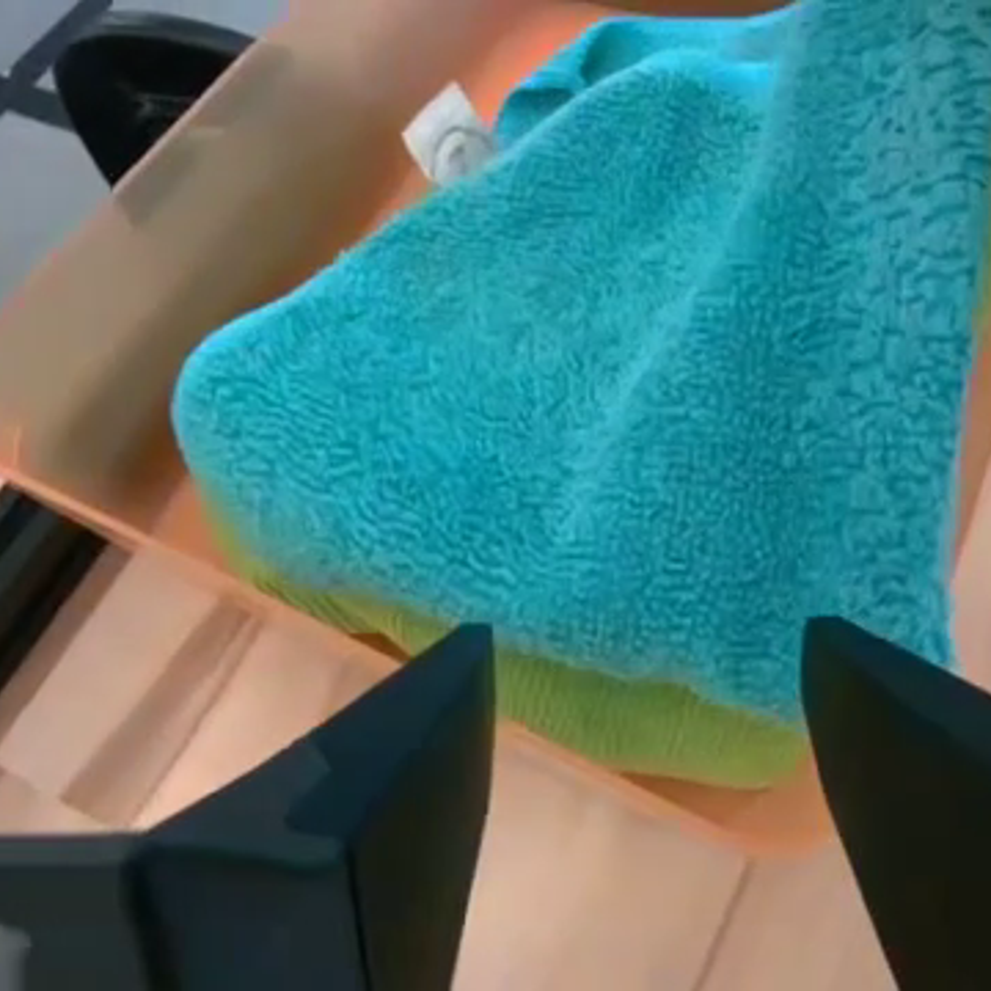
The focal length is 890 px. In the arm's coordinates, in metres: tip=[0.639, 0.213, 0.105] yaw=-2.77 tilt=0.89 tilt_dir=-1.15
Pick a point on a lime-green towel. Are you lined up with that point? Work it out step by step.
Lime-green towel: at (634, 722)
Going straight down, the gripper lands at: (639, 767)
Offset right in the image: about 0.000 m
Offset up in the image: about 0.005 m
Image right, in the arm's axes = (cos(yaw), sin(yaw)) = (cos(-2.77), sin(-2.77)) = (-0.932, -0.363)
Image up, in the arm's axes = (-sin(yaw), cos(yaw)) = (0.363, -0.932)
Move = offset right * image right + offset up * image up = 0.000 * (-0.932, -0.363) + 0.005 * (0.363, -0.932) = (0.002, -0.005) m
Goal = tip + move = (0.639, 0.213) + (0.002, -0.005) = (0.641, 0.208) m
Distance to move = sqrt(0.002^2 + (-0.005)^2) = 0.005 m
Lined up (within 0.02 m)? 0.005 < 0.02, so yes
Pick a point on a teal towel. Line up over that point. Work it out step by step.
Teal towel: at (609, 359)
Going straight down, the gripper lands at: (639, 767)
Offset right in the image: about -0.002 m
Offset up in the image: about 0.063 m
Image right, in the arm's axes = (cos(yaw), sin(yaw)) = (cos(-2.77), sin(-2.77)) = (-0.932, -0.363)
Image up, in the arm's axes = (-sin(yaw), cos(yaw)) = (0.363, -0.932)
Move = offset right * image right + offset up * image up = -0.002 * (-0.932, -0.363) + 0.063 * (0.363, -0.932) = (0.025, -0.058) m
Goal = tip + move = (0.639, 0.213) + (0.025, -0.058) = (0.664, 0.155) m
Distance to move = sqrt(0.025^2 + (-0.058)^2) = 0.063 m
Lined up to begin with (within 0.02 m)? 0.063 >= 0.02, so no
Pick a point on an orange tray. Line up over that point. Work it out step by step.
Orange tray: at (34, 359)
Going straight down, the gripper lands at: (639, 767)
Offset right in the image: about -0.117 m
Offset up in the image: about 0.077 m
Image right, in the arm's axes = (cos(yaw), sin(yaw)) = (cos(-2.77), sin(-2.77)) = (-0.932, -0.363)
Image up, in the arm's axes = (-sin(yaw), cos(yaw)) = (0.363, -0.932)
Move = offset right * image right + offset up * image up = -0.117 * (-0.932, -0.363) + 0.077 * (0.363, -0.932) = (0.137, -0.029) m
Goal = tip + move = (0.639, 0.213) + (0.137, -0.029) = (0.776, 0.184) m
Distance to move = sqrt(0.137^2 + (-0.029)^2) = 0.140 m
Lined up to begin with (within 0.02 m)? 0.140 >= 0.02, so no
